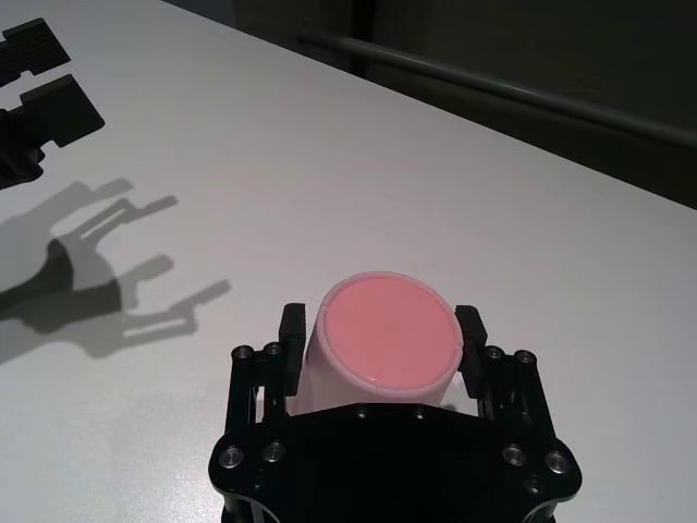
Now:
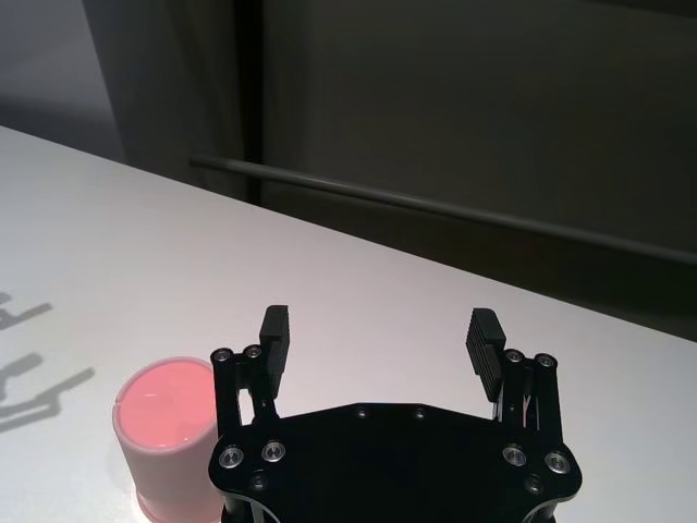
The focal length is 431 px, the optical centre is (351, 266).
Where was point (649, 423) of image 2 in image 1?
out of view
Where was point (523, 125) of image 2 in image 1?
out of view
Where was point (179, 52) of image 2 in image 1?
out of view
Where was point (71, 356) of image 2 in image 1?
[202, 263]
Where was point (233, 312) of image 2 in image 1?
[384, 227]
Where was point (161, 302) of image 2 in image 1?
[298, 206]
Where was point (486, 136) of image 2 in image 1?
[674, 19]
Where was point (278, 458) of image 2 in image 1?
on the gripper
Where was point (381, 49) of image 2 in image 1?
out of view
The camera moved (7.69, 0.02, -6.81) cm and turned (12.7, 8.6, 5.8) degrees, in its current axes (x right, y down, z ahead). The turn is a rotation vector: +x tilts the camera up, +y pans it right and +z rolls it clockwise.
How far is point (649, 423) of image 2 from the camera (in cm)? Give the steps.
Same point in image 1: out of view, so can't triangulate
Estimated depth ≈ 31.7 cm
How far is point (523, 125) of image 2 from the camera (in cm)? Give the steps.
Same point in image 1: out of view, so can't triangulate
Estimated depth ≈ 77.6 cm
